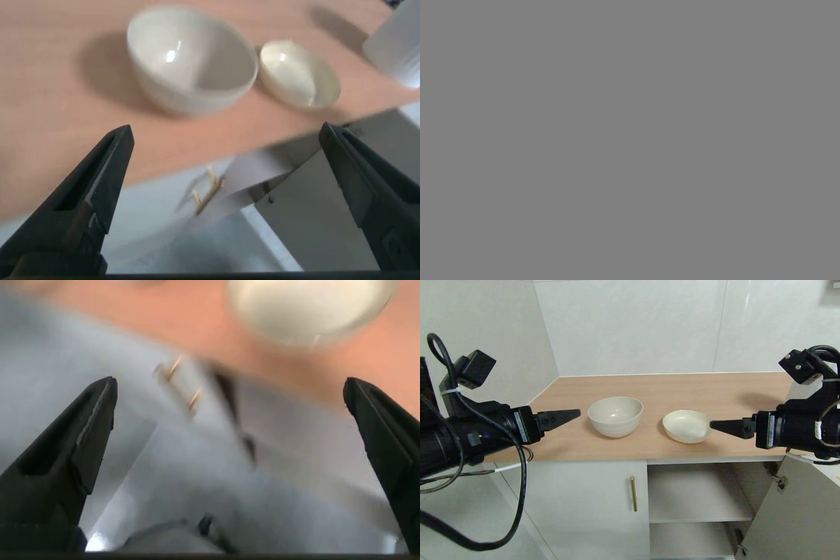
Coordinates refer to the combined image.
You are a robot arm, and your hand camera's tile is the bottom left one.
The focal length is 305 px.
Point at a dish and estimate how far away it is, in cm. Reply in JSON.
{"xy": [313, 282], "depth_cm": 30.5}
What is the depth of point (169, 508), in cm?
100.5
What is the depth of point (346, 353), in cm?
26.3
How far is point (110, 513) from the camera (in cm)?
106.4
